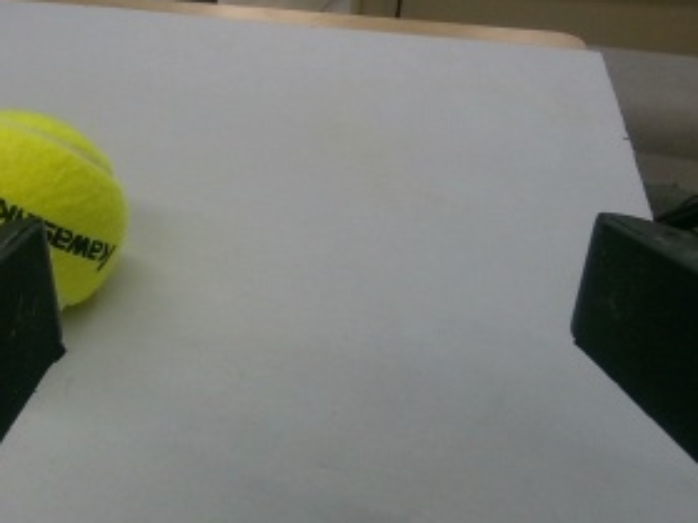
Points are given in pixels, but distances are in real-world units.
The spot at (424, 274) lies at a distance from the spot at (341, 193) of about 0.057 meters.
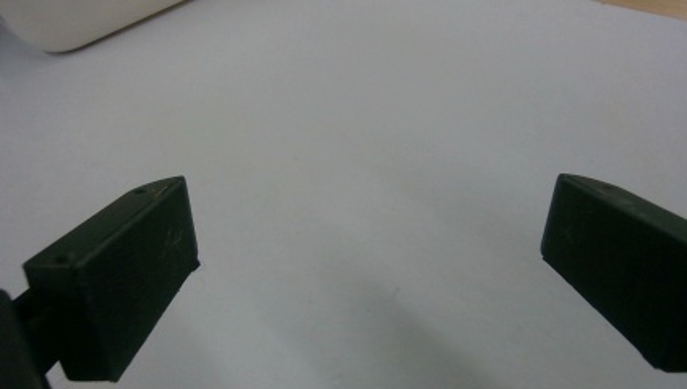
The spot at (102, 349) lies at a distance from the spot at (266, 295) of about 0.105 meters.
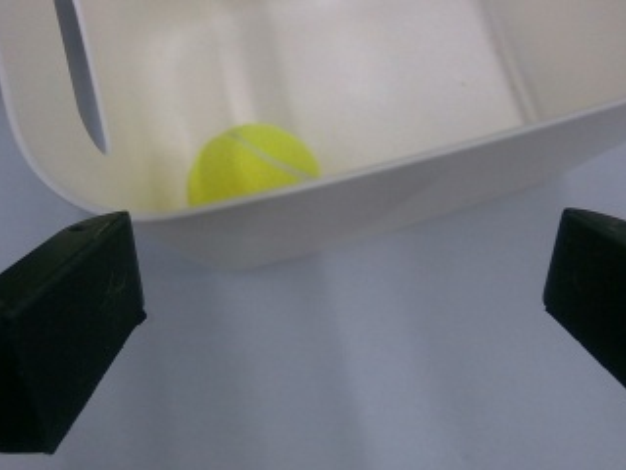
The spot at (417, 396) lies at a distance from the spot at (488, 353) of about 0.048 meters.
